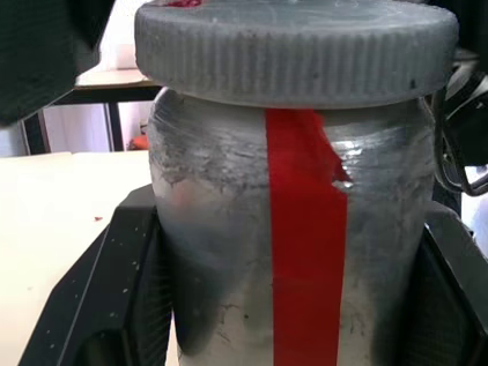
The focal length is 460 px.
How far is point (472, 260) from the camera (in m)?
0.066
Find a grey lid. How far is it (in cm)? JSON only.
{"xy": [253, 49], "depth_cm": 5.4}
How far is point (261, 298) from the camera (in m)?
0.066
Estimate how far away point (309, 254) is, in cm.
6.2
